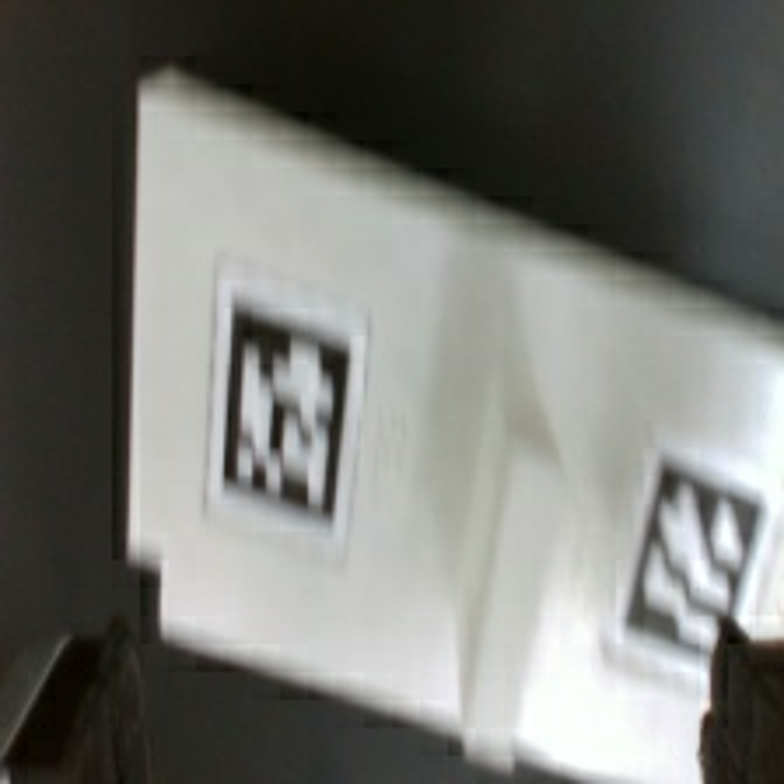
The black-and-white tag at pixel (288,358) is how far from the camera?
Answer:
about 92 millimeters
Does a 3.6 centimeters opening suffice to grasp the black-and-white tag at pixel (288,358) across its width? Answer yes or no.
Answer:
yes
